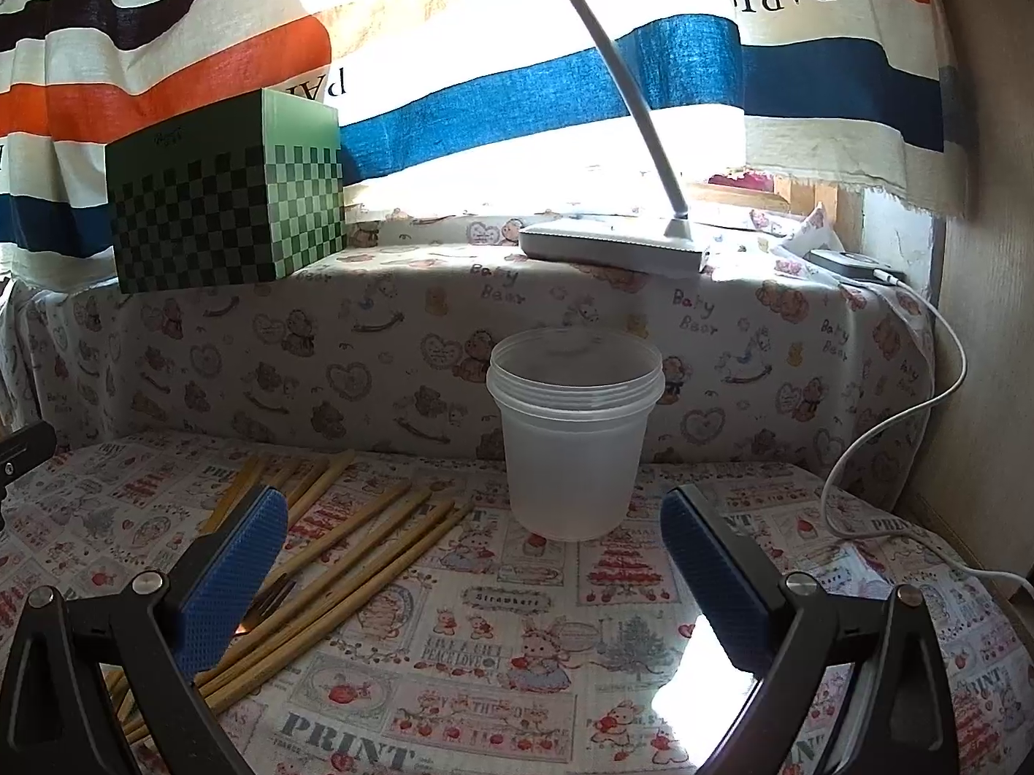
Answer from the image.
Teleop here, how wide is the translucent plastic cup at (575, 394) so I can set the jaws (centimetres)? 7.5 cm
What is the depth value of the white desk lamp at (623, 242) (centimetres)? 26.4 cm
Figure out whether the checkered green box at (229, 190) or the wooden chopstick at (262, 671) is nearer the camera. the wooden chopstick
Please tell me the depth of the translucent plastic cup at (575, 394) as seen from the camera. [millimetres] 200 mm
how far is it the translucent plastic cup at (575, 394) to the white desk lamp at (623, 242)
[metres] 0.119 m
